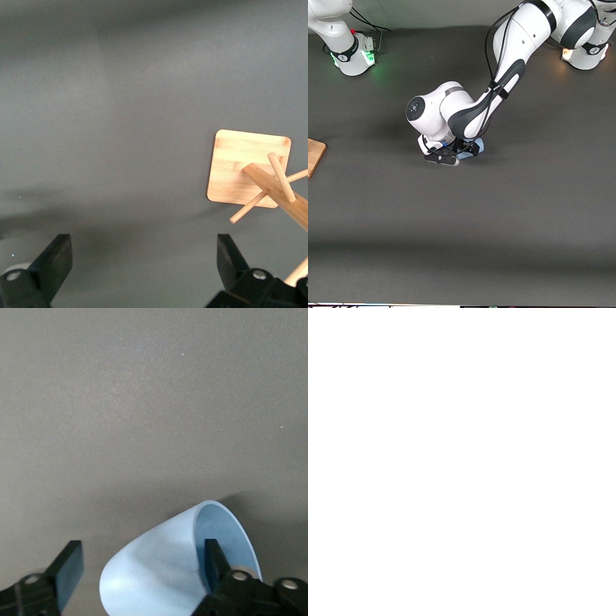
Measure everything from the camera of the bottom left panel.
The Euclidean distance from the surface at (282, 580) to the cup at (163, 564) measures 6 cm.
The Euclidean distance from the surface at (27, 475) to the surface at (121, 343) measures 17 cm.
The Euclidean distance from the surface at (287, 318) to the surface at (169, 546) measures 16 cm.
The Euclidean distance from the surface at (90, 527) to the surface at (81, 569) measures 9 cm.
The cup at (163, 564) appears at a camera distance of 14 cm.
